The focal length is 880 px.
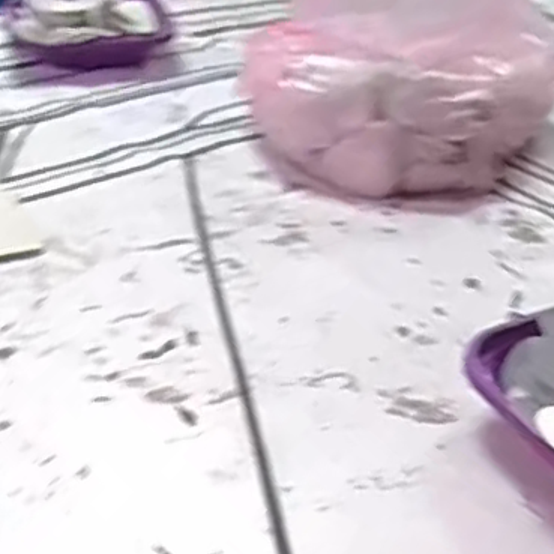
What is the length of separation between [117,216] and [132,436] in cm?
25.2

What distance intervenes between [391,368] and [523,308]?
0.132 meters

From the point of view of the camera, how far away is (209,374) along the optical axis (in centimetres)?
53.3

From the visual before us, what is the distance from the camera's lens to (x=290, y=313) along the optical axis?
0.592m

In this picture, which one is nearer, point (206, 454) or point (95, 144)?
point (206, 454)

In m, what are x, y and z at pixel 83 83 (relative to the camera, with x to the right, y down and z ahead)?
(-0.210, -0.209, 0.975)

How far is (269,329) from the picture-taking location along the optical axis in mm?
581

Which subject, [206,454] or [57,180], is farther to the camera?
[57,180]

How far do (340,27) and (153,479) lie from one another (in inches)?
23.41

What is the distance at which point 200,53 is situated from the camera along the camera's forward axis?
106.0cm

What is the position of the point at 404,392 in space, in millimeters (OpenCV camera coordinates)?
(78, 70, 534)

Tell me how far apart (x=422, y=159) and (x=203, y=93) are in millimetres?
292

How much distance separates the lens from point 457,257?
666 mm

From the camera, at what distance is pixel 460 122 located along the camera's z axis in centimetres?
73.6

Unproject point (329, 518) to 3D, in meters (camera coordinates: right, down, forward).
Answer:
(0.027, 0.124, 0.444)

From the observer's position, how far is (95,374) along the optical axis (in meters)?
0.535

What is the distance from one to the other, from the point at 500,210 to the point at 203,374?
33.4 cm

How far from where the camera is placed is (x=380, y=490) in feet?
1.528

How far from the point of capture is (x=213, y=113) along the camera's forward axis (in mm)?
882

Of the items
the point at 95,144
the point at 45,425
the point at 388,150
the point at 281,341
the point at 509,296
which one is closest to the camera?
the point at 45,425

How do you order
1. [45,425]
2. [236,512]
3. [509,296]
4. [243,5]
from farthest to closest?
[243,5]
[509,296]
[45,425]
[236,512]

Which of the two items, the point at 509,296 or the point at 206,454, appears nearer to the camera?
the point at 206,454

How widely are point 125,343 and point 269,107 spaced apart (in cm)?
29.8
